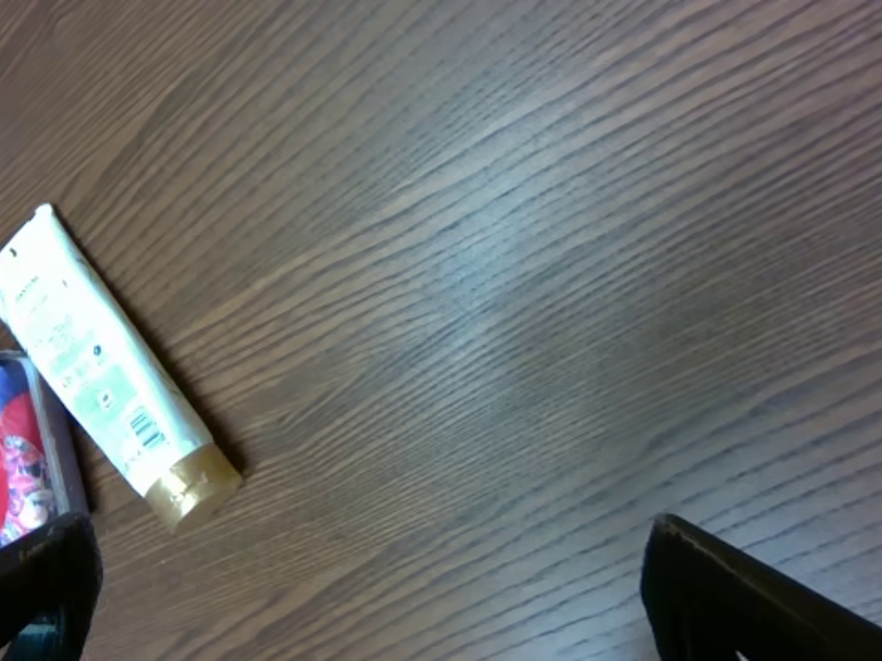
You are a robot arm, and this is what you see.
**Question:** At what distance from the camera does the tube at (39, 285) appear? Reply in plain English.
**Answer:** From the viewpoint of this photo, the tube is 14.2 in away.

**Question:** does the gripper need to shift right to line up with the tube
**Answer:** No

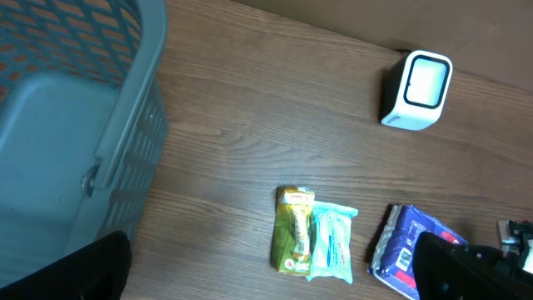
**Question:** At what distance from the camera does the blue snack bar at (410, 222) appear? Reply in plain English.
**Answer:** From the viewpoint of this photo, the blue snack bar at (410, 222) is 17.1 in away.

**Question:** does the gripper need to shift right to line up with the blue snack bar at (410, 222)
**Answer:** Yes

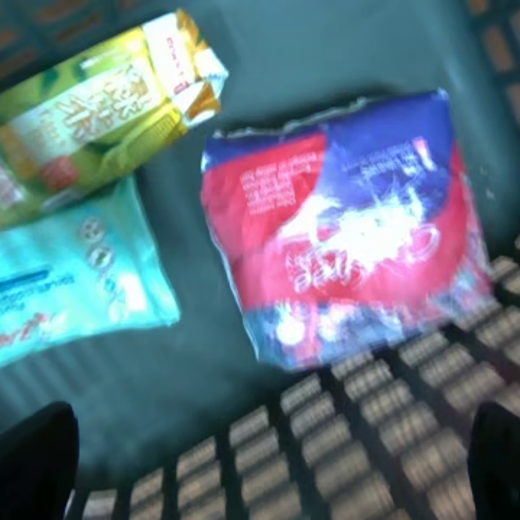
**Question:** At what distance from the camera does the green packet at (70, 130) appear? Reply in plain English.
**Answer:** From the viewpoint of this photo, the green packet at (70, 130) is 8.8 in away.

**Question:** does the gripper need to shift right to line up with the green packet at (70, 130)
**Answer:** No

